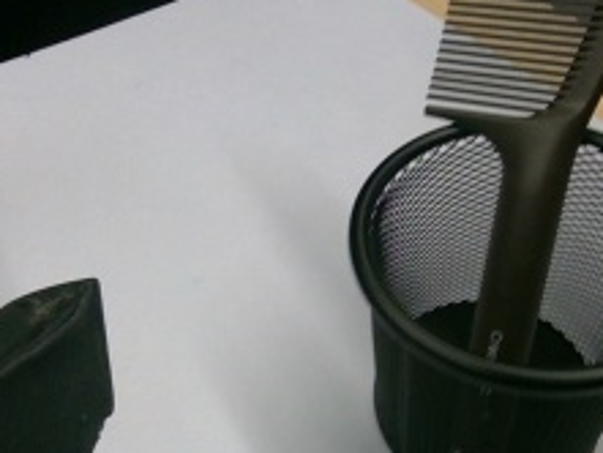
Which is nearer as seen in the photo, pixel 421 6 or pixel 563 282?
pixel 563 282

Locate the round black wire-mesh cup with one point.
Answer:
(533, 334)

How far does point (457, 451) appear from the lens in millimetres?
170

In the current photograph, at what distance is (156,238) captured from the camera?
301mm

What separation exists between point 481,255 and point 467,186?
0.116ft

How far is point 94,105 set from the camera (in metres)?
0.385

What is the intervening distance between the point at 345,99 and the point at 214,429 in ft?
0.695

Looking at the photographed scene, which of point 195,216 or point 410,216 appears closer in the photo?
point 410,216

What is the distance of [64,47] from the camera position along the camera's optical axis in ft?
1.428

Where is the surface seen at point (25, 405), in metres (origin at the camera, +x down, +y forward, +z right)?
(0.020, 0.068, -0.031)

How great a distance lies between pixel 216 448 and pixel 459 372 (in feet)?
0.415

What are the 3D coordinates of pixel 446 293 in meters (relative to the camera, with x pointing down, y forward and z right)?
(0.026, 0.226, 0.056)

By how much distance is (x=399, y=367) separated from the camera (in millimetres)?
161

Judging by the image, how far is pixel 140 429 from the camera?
231 mm

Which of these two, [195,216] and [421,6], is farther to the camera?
[421,6]

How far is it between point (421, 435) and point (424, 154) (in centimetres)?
8.6

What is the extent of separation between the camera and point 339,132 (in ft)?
1.113

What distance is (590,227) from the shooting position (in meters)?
0.184
